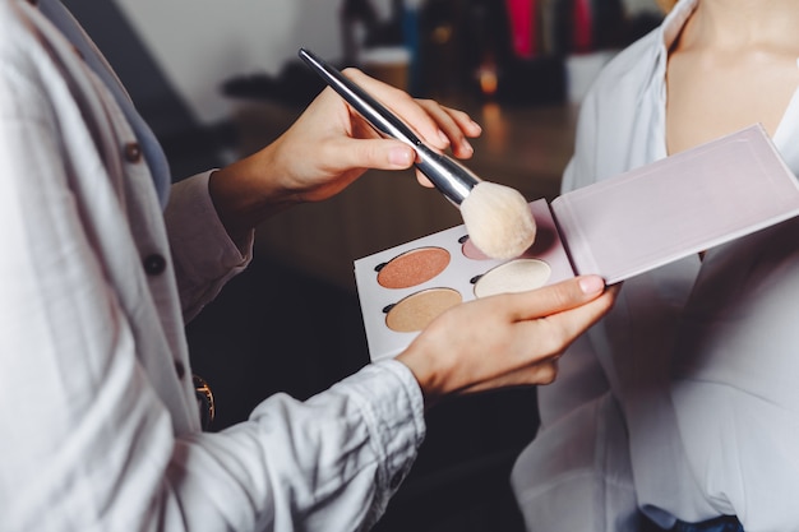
the brush handle @ <398, 130> major axis length: 14.5 cm
point-to-point distance the makeup brush @ <449, 176>–the brush handle @ <398, 130>: 5.6 cm
the makeup brush @ <449, 176> length estimate: 18.2 cm
camera range to the makeup brush @ <449, 176>: 76.2 cm
